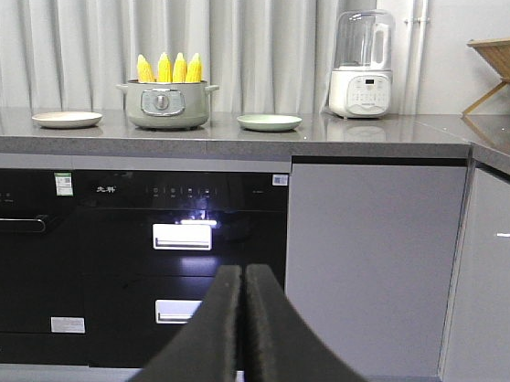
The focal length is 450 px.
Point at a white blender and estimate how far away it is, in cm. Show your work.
Pixel: (361, 76)
Edge pixels: (358, 117), (366, 11)
Size in pixels = sqrt((366 - 358)**2 + (117 - 11)**2) = 106 px
Real size ~ 36.0 cm
Distance = focal length * real size / size in pixels = 450 * 36.0 / 106 = 152.8 cm
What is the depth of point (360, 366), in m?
1.385
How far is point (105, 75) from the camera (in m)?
1.767
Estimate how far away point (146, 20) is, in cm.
173.0
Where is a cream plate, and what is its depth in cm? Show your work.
Pixel: (272, 125)
Edge pixels: (239, 122), (300, 122)
Size in pixels = 300 - 239 = 61 px
Real size ~ 17.7 cm
Distance = focal length * real size / size in pixels = 450 * 17.7 / 61 = 130.6 cm
